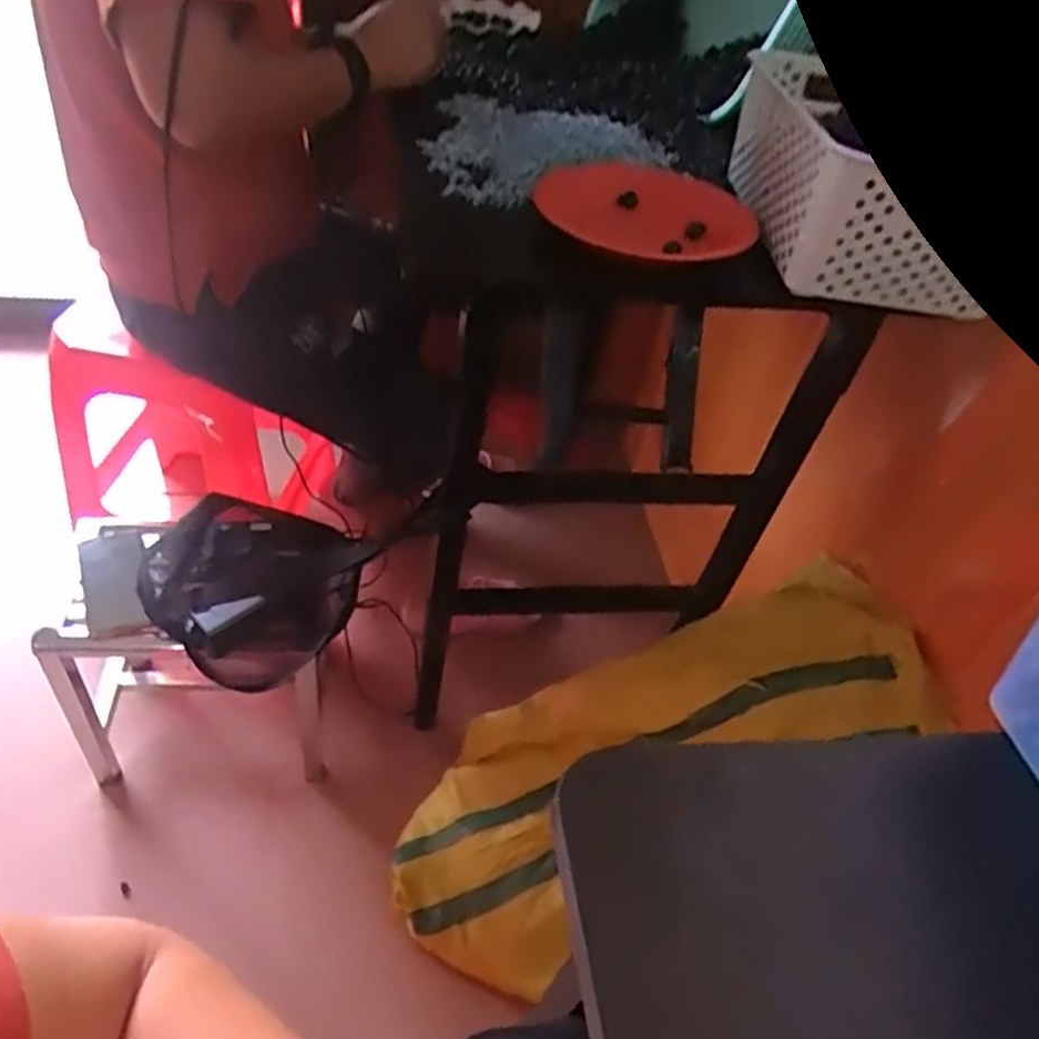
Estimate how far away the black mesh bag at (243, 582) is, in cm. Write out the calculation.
Edges: (148, 548), (340, 632)
Real size ≈ 24.9 cm
Size in pixels = sqrt((340 - 148)^2 + (632 - 548)^2) = 210 px
Focal length ≈ 790 px
Distance from the camera = focal length * real size / size in pixels = 790 * 24.9 / 210 = 93.7 cm
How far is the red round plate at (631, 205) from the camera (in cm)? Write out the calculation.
Edges: (532, 190), (758, 238)
Real size ≈ 22.2 cm
Size in pixels = sqrt((758 - 532)^2 + (238 - 190)^2) = 231 px
Distance from the camera = focal length * real size / size in pixels = 790 * 22.2 / 231 = 75.9 cm
